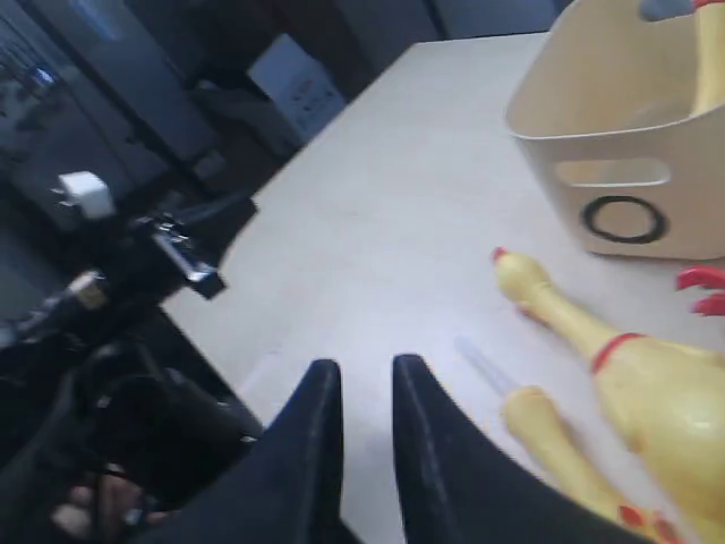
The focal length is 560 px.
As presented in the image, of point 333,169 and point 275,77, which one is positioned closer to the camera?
point 333,169

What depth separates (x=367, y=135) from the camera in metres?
0.939

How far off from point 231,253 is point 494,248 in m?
0.471

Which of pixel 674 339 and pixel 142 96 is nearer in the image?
pixel 674 339

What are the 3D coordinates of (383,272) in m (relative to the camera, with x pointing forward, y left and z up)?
(0.651, -0.026, -0.028)

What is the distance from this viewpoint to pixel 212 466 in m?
0.503

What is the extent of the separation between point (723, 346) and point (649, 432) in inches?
4.63

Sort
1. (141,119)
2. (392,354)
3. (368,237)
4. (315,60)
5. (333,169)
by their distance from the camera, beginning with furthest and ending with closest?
(315,60) → (141,119) → (333,169) → (368,237) → (392,354)

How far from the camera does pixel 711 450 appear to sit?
28.6 centimetres

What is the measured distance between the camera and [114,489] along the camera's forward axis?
17.98 inches

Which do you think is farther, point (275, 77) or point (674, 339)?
point (275, 77)

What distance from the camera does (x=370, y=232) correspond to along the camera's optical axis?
725 mm

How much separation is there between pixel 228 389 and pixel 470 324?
0.301 meters

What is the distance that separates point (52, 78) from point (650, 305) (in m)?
1.788

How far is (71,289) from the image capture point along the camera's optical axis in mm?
442

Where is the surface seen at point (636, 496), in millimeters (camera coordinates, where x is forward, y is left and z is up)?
(353, -172, -156)

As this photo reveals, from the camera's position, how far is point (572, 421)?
1.342 feet

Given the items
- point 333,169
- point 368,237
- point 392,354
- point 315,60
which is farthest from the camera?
point 315,60

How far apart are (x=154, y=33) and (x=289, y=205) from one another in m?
1.358

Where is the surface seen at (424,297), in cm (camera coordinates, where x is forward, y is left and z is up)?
(58.3, -6.6, -5.1)

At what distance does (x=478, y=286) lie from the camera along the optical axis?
554 mm

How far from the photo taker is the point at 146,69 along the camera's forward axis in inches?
74.79

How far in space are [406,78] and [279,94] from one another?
761 mm
